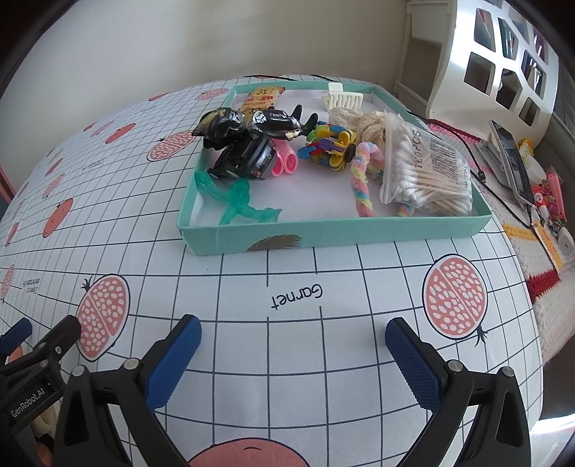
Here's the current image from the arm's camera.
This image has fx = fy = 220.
checking depth order, the black plane seen at (276, 121) or the teal tray seen at (359, 232) nearer the camera?
a. the black plane
b. the teal tray
Answer: b.
what depth is the tablecloth seen at (252, 324) at
a. 109 mm
b. 29 mm
c. 210 mm
d. 56 mm
Answer: a.
Need depth of point (133, 313) from the camera.
a. 107 mm
b. 203 mm
Answer: a.
In terms of depth, which comes first from the camera: point (448, 100) or point (190, 219)?
a. point (190, 219)
b. point (448, 100)
Answer: a.
Distance from the black plane seen at (276, 121) to the tablecloth seen at (252, 324)?
a. 240 mm
b. 56 mm
c. 91 mm
d. 148 mm
Answer: d.
Point (205, 155) is how far from the teal tray seen at (359, 232)?
a. 211 mm
b. 128 mm
c. 77 mm
d. 349 mm
Answer: b.
Which has the larger depth value, point (448, 284) or point (205, 155)?
a. point (205, 155)
b. point (448, 284)
Answer: a.
